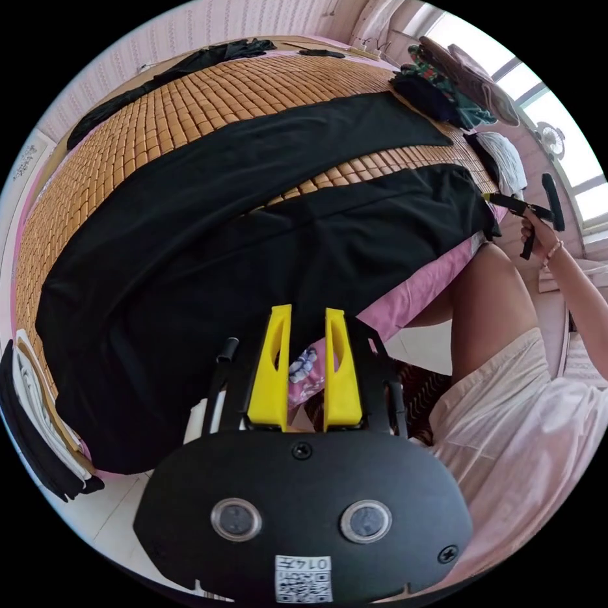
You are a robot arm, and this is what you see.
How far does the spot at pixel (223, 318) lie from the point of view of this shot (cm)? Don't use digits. twenty-one centimetres
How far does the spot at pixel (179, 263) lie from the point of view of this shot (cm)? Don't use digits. twenty-one centimetres
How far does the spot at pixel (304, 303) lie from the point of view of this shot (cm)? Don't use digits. twenty-three centimetres
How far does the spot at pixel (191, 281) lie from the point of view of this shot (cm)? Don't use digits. twenty-one centimetres
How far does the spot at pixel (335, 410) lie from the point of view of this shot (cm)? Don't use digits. six centimetres
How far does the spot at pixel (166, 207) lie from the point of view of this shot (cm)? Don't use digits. twenty-one centimetres
